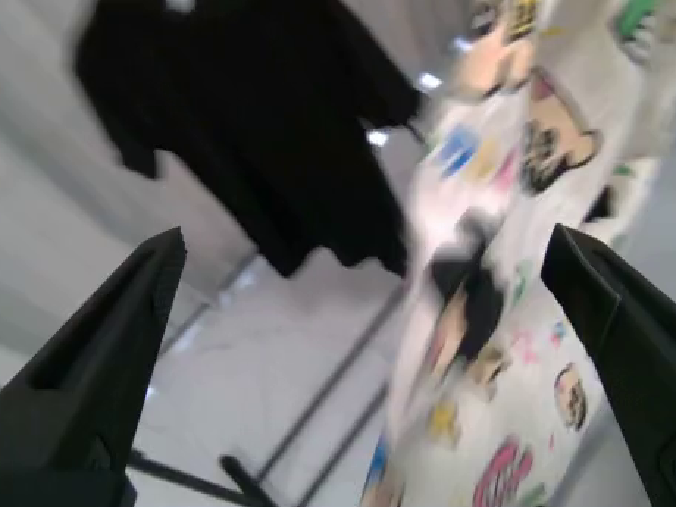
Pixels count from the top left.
camera range to the point at (x=360, y=423) (inches) = 47.0
more distant of the point at (x=625, y=472) / the point at (x=334, y=479) = point at (x=334, y=479)
further back: the point at (x=268, y=56) or the point at (x=334, y=357) = point at (x=334, y=357)
the point at (x=334, y=357) to the point at (x=625, y=472) straight line (inches) = 29.6
range the point at (x=334, y=479) to the point at (x=268, y=56) (inches) = 37.6
the point at (x=326, y=143) camera distance (inches) = 29.9
